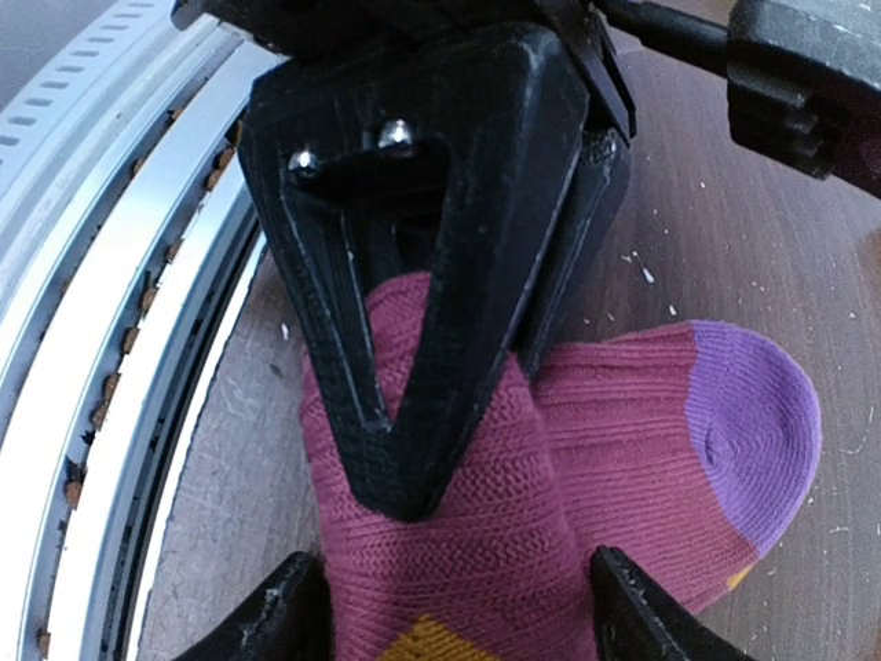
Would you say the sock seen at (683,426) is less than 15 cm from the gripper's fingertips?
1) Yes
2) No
1
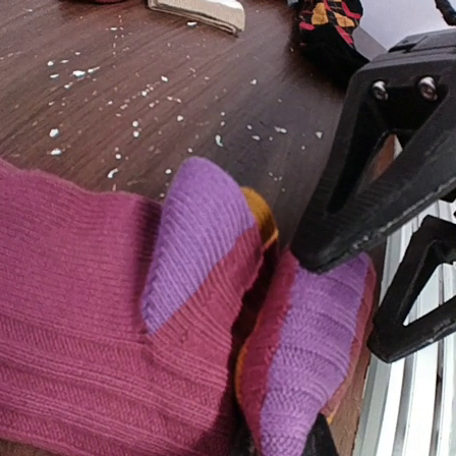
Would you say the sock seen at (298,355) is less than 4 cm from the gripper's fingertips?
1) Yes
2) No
1
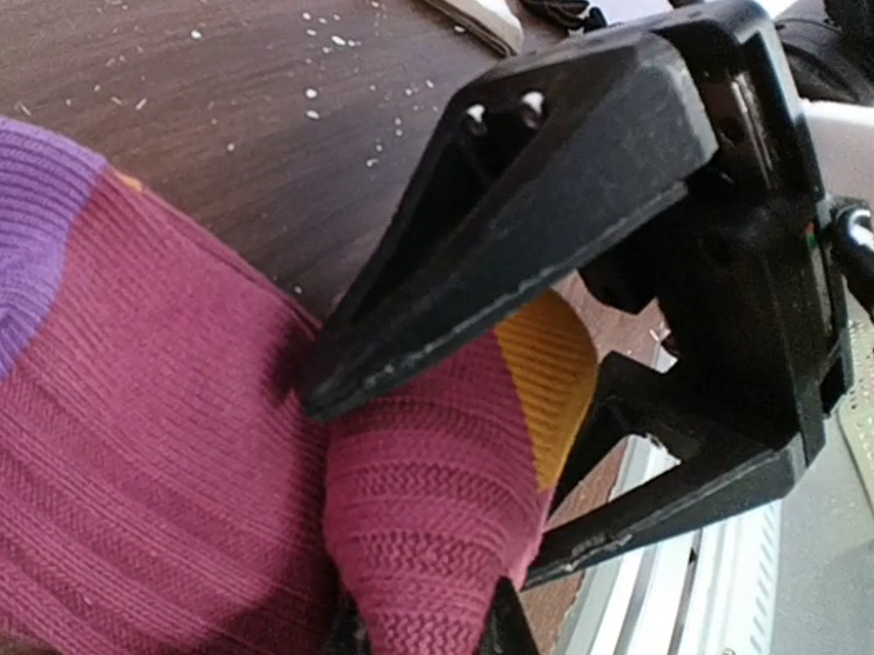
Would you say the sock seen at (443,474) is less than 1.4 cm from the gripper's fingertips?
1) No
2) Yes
1
